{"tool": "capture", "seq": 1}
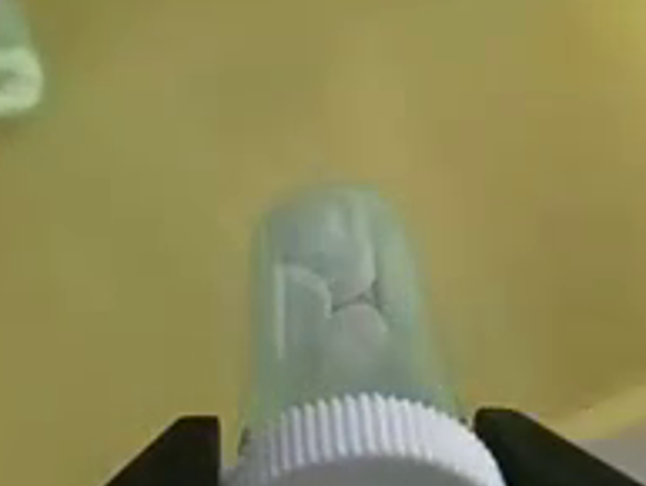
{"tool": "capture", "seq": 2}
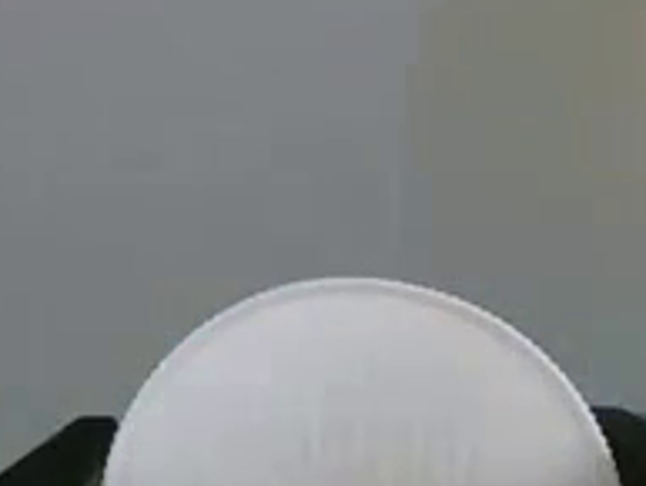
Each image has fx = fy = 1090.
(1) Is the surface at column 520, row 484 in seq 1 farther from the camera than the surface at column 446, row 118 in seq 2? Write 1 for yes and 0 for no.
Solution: 0
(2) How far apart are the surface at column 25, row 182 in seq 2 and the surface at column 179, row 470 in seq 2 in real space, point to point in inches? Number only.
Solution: 6.5
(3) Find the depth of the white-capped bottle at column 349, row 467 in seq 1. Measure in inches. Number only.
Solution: 3.3
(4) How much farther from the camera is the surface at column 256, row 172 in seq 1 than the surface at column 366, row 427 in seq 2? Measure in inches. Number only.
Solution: 7.0
